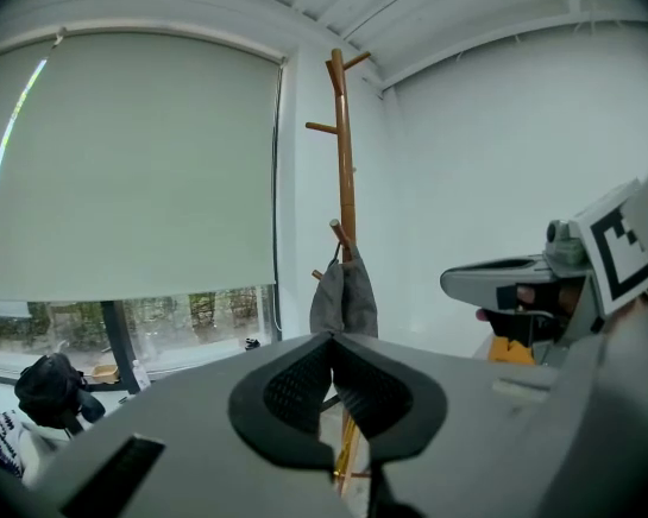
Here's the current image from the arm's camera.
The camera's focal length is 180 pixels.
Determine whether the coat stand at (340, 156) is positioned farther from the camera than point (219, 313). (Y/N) N
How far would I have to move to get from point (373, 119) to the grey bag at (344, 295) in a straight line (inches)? Roughly 65.0 in.
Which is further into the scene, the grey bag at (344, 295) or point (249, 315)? I'd go with point (249, 315).
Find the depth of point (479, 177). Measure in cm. It's about 98.5 cm away.
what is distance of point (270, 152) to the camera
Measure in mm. I'd estimate 984 mm.
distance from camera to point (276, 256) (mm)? About 1056 mm.
